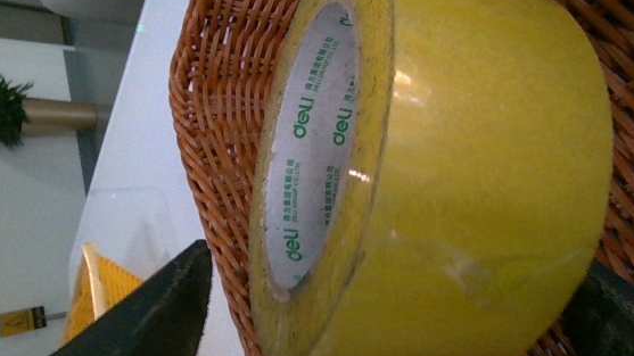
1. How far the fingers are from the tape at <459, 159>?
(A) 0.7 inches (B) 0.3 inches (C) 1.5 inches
(C) 1.5 inches
